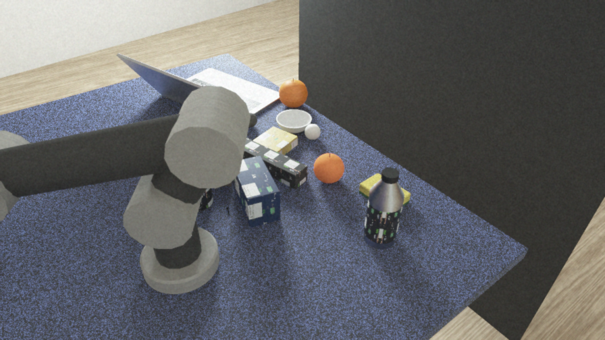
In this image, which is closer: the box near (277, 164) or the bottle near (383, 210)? The bottle.
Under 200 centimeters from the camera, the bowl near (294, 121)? Yes.
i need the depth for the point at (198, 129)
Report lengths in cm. 54.3 centimeters.
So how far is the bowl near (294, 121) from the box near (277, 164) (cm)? 23.9 centimeters.
